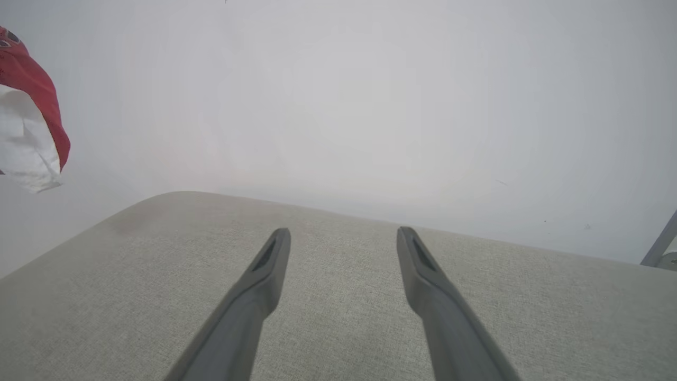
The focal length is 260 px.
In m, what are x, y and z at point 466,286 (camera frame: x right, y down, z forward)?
(0.138, 0.103, 0.281)

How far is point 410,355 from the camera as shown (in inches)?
8.68

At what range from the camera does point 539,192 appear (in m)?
0.447

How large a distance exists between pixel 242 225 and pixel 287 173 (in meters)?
0.229

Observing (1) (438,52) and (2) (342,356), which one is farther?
(1) (438,52)

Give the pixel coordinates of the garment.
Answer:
(31,122)

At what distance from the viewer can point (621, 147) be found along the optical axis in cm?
37.3

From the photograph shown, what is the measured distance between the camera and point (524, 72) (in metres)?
0.376

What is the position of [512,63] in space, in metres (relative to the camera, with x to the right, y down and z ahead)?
(0.255, -0.185, 0.377)

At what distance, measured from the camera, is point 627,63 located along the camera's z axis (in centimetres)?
32.7

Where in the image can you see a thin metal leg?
(661,243)

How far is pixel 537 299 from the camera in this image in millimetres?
262

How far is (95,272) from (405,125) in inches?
20.66

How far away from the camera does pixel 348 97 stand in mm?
488

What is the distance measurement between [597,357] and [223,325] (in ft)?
0.984

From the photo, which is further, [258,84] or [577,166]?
[258,84]

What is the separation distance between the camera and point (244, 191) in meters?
0.690

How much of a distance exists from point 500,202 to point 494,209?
0.71 inches

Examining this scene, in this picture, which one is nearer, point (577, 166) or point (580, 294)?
point (580, 294)
